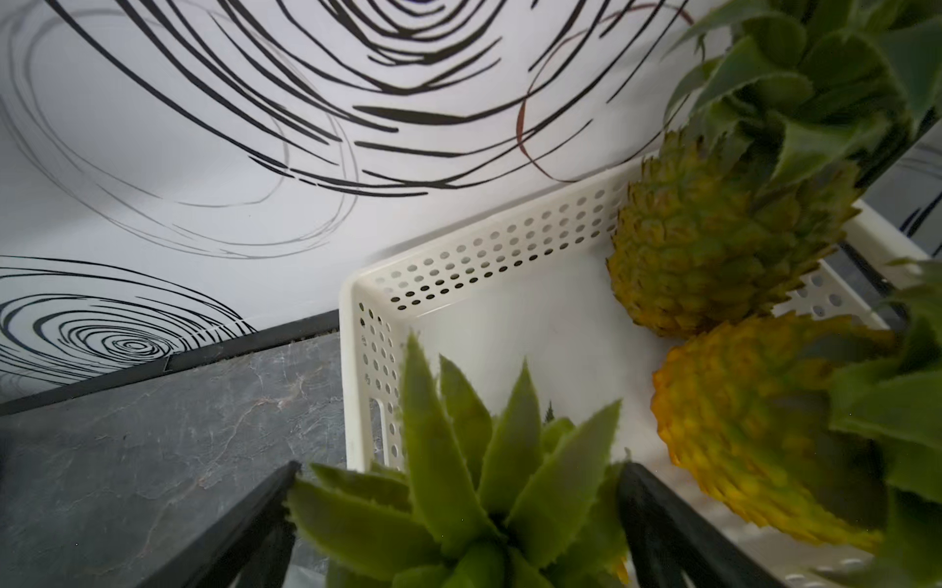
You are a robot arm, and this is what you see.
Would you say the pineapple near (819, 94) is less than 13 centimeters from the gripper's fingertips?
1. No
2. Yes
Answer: 1
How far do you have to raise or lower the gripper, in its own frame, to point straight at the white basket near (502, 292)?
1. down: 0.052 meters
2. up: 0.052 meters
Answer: 1
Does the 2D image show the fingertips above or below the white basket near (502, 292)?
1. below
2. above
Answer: 1
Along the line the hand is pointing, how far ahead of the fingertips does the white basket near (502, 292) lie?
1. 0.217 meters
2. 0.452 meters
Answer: 1
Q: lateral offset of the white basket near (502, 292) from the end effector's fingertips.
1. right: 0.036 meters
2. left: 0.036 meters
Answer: 1
